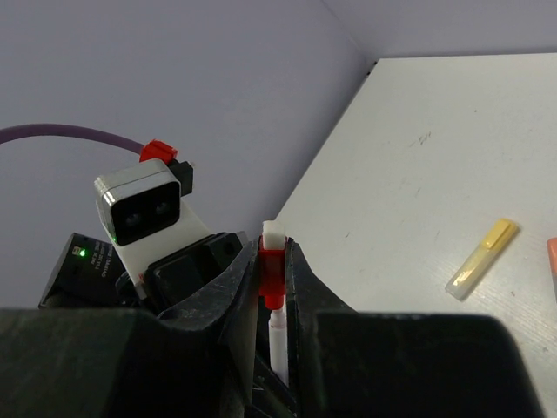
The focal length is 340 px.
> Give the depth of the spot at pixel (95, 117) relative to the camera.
608 mm.
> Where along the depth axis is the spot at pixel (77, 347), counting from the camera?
33 mm.
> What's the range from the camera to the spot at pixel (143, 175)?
193 mm.
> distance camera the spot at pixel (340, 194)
683 mm.
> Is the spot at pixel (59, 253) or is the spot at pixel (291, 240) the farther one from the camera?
The spot at pixel (59, 253).
